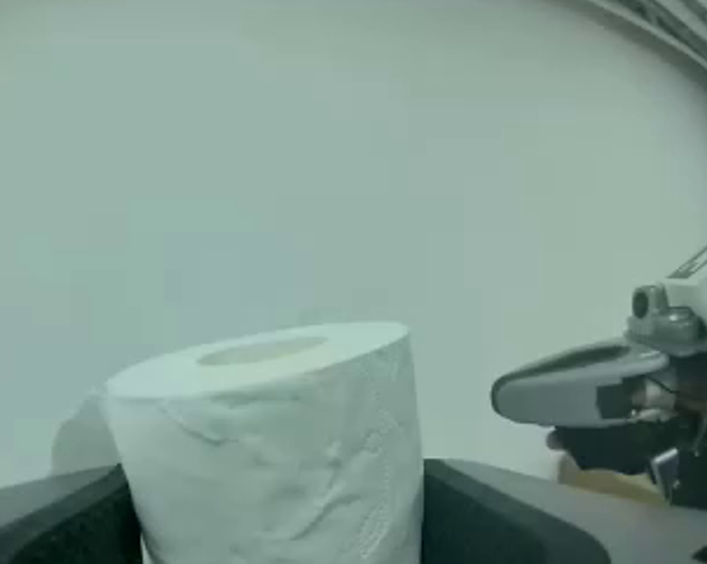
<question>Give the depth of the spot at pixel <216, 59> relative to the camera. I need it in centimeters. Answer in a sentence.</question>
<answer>The range from the camera to the spot at pixel <216, 59> is 44.6 centimeters.</answer>
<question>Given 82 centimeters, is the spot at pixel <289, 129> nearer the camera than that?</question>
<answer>yes</answer>
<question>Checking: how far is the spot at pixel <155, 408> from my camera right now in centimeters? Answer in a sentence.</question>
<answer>The estimated depth of the spot at pixel <155, 408> from the camera is 5.8 centimeters.</answer>
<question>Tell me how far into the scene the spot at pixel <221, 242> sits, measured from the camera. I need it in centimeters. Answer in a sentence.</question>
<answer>The camera sees the spot at pixel <221, 242> at a depth of 47.4 centimeters.</answer>
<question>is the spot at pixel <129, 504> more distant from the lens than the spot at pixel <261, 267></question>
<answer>no</answer>
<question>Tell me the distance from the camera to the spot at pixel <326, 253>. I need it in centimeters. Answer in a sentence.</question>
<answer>From the lens, the spot at pixel <326, 253> is about 52.3 centimeters away.</answer>
